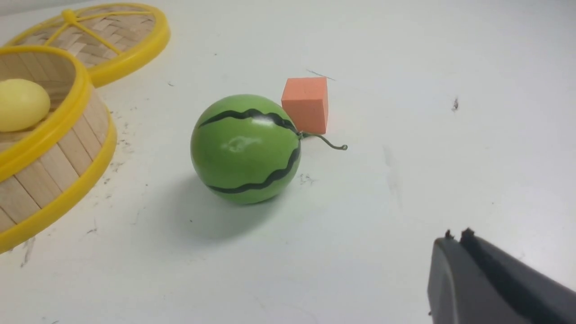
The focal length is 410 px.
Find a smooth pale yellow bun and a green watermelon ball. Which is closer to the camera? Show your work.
Smooth pale yellow bun: at (24, 98), depth ≈ 34.9 cm
Green watermelon ball: at (245, 144), depth ≈ 25.3 cm
Depths: 25.3 < 34.9
Answer: green watermelon ball
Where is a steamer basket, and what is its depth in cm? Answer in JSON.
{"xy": [55, 154], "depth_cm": 29.9}
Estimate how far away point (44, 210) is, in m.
0.30
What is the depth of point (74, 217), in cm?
31.4
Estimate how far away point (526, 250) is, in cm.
24.4
